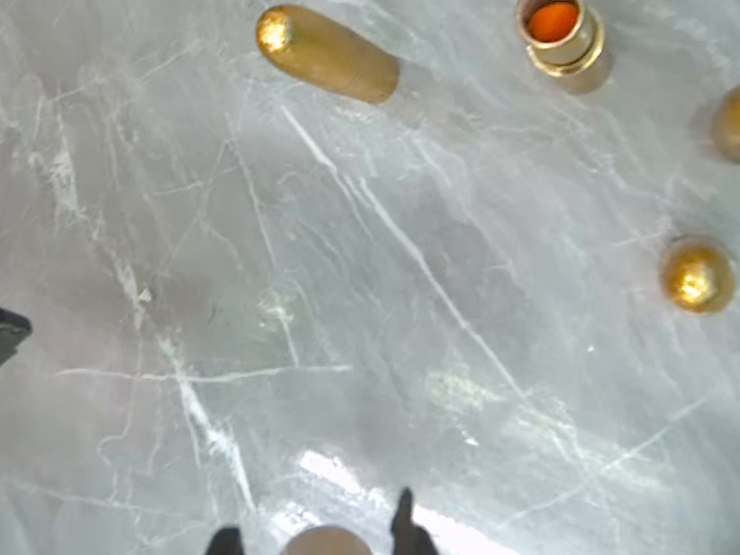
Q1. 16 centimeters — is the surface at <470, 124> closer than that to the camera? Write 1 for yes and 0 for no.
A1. 0

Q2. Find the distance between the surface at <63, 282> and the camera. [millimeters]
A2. 307 millimeters

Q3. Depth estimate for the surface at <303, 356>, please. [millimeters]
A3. 265 millimeters

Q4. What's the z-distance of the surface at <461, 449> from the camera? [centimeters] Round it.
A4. 25 centimeters

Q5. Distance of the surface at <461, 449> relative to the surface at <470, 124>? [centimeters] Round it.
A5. 10 centimeters

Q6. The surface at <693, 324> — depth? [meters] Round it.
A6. 0.22 meters

